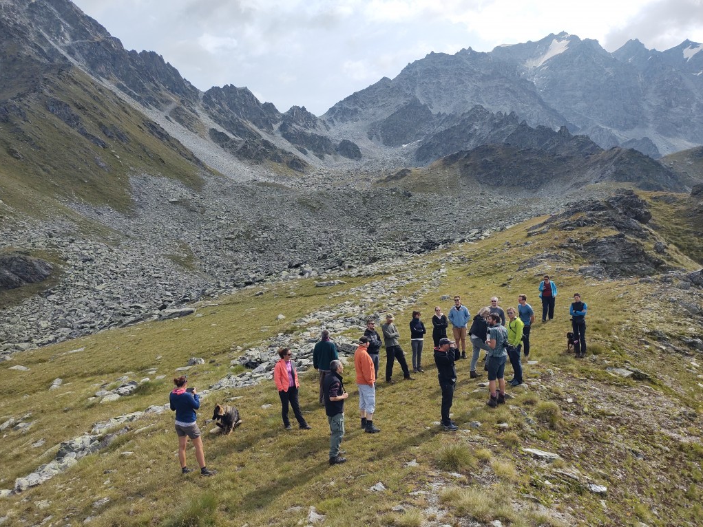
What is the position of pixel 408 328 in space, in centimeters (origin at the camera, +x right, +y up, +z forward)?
(401, -459, 2560)

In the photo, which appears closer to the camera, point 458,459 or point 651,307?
point 458,459

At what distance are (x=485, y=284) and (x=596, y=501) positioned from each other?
3090 cm

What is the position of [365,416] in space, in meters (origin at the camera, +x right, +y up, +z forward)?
(0.49, -5.42, 12.87)

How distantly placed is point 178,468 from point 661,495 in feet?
47.2

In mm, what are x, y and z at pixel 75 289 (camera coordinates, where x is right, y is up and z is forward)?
(-38597, -3637, 50863)

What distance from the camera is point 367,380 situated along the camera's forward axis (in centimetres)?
1257

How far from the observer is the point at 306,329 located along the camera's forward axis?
28009 millimetres

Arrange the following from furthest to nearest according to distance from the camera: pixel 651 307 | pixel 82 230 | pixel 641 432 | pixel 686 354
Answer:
pixel 82 230
pixel 651 307
pixel 686 354
pixel 641 432

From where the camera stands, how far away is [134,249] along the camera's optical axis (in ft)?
218

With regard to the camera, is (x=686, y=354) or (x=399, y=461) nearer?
(x=399, y=461)

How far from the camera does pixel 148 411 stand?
58.7 feet

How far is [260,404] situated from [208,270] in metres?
53.7

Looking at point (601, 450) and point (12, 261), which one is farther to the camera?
point (12, 261)

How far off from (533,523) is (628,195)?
69068mm

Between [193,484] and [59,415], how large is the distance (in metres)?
14.2

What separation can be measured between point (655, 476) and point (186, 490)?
13631mm

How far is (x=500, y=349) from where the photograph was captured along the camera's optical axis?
13418 millimetres

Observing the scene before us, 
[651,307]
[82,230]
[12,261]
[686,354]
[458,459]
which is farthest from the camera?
[82,230]

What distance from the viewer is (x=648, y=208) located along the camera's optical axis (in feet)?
213

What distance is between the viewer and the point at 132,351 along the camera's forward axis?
100ft

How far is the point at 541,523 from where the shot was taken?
785 centimetres

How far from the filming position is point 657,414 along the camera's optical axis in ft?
43.3
